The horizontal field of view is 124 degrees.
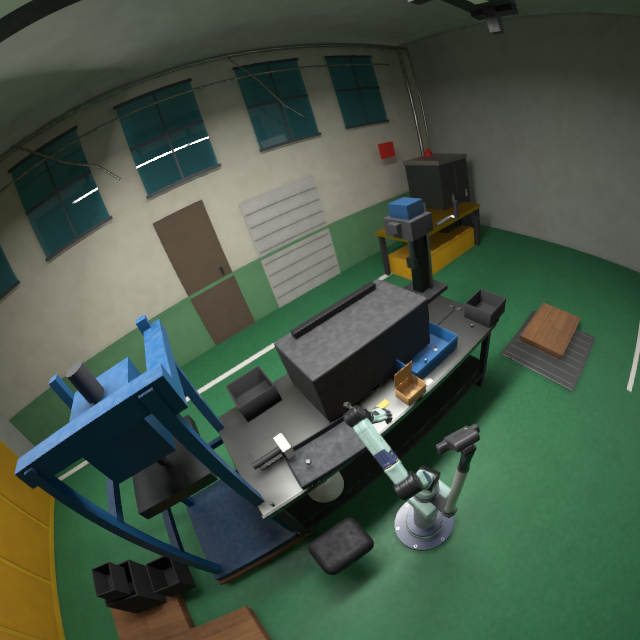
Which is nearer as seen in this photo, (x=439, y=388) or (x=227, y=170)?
(x=439, y=388)

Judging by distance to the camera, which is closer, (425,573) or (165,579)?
(425,573)

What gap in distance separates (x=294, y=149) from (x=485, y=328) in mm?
3931

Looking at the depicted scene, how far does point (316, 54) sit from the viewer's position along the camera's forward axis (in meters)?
3.645

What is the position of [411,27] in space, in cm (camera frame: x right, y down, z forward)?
(172.5, -551.4, 339.6)

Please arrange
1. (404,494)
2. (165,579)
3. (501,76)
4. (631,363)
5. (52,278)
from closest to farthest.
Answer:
(404,494), (165,579), (631,363), (52,278), (501,76)

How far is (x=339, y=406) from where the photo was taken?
1.929 meters

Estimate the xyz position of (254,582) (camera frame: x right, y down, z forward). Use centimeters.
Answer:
(-54.2, 217.0, 171.2)

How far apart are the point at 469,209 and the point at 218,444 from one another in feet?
17.265

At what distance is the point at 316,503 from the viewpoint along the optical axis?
197.1 cm

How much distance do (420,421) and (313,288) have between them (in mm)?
3575

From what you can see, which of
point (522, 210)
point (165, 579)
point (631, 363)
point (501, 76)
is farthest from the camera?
point (522, 210)

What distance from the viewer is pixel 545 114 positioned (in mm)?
3233

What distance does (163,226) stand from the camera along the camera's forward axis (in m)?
3.617

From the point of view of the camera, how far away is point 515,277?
404.1 cm

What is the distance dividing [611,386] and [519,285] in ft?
7.294

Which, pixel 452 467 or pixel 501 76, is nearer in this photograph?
pixel 452 467

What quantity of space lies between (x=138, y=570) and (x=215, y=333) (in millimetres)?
3698

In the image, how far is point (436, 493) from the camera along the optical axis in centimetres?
136.5

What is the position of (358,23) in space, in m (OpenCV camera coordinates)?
(0.644, -4.959, 3.113)

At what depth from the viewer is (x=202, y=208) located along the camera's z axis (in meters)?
3.837

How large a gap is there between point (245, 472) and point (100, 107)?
4617 millimetres

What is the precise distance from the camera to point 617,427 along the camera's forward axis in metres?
1.683
